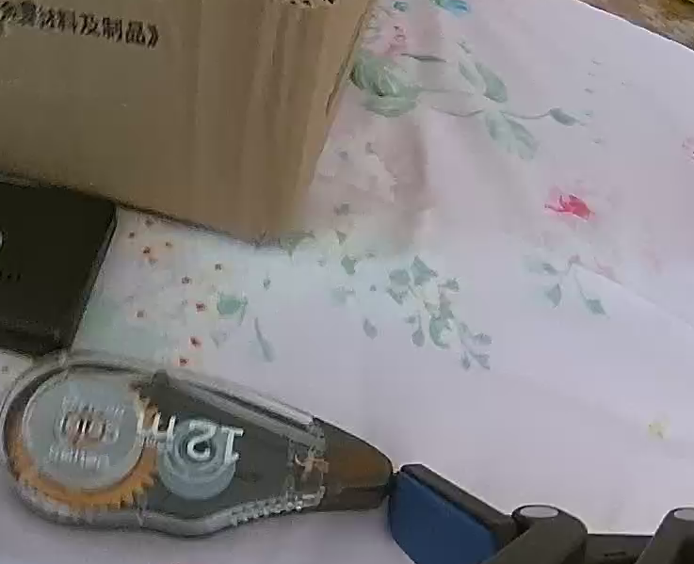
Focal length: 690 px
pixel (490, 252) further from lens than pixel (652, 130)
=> No
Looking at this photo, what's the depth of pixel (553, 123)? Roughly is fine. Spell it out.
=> Twenty-seven centimetres
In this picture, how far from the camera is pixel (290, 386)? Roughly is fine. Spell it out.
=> Seventeen centimetres
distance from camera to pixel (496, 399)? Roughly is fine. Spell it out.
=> Eighteen centimetres
